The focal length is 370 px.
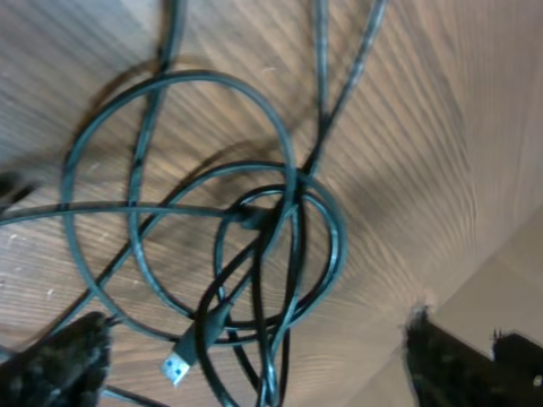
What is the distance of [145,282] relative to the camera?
0.668ft

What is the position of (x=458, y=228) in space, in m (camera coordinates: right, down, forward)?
(0.258, 0.035, 0.512)

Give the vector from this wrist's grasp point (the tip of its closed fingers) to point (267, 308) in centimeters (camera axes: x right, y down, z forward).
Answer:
(0.0, 5.5, 21.7)

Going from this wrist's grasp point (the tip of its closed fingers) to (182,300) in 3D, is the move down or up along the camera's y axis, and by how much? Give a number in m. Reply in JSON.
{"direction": "down", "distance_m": 0.028}

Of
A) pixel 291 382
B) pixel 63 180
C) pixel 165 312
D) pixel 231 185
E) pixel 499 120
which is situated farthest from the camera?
pixel 291 382

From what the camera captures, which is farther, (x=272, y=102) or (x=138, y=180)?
(x=272, y=102)

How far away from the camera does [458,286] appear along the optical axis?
0.781 metres

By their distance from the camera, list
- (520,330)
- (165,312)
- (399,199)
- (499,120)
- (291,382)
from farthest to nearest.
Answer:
1. (520,330)
2. (291,382)
3. (499,120)
4. (399,199)
5. (165,312)

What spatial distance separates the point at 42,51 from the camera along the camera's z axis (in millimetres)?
114

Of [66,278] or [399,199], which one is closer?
[66,278]

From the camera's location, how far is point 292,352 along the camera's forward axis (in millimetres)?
412

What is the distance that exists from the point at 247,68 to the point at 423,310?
26.54 inches

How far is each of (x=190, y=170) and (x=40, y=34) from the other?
0.269 ft

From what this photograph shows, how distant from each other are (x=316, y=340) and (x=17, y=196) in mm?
377

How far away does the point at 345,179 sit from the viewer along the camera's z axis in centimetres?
26.4

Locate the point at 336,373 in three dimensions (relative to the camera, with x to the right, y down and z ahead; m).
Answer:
(0.104, 0.274, 0.590)

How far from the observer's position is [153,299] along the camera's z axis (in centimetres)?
21.6

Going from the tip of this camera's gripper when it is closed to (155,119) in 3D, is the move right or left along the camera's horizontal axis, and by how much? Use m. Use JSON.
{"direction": "left", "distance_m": 0.044}

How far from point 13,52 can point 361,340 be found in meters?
0.562

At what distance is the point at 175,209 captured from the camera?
183 mm

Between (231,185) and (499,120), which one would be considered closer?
(231,185)

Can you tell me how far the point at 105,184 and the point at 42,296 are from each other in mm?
65

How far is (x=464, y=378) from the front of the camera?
0.233 ft

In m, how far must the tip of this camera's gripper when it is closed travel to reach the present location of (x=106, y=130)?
0.098

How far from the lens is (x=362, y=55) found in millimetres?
200

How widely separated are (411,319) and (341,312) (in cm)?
32.1

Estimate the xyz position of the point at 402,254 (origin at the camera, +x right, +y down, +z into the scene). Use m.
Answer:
(0.153, 0.060, 0.434)
